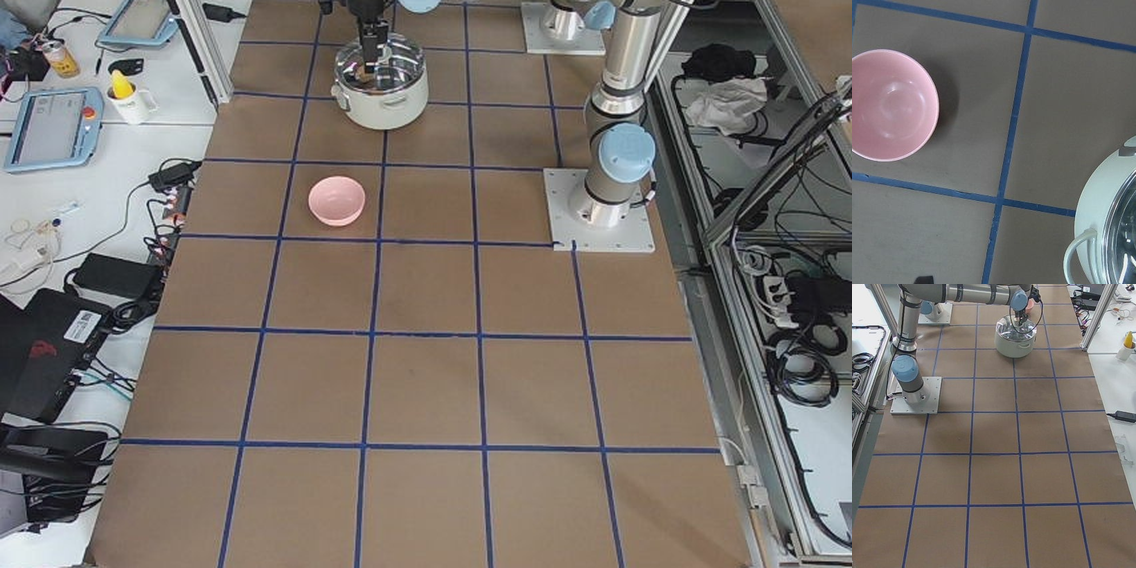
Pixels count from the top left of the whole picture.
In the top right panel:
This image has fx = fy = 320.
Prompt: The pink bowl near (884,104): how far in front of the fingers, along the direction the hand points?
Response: 28.7 centimeters

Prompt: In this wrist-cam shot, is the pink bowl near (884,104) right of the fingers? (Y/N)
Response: N

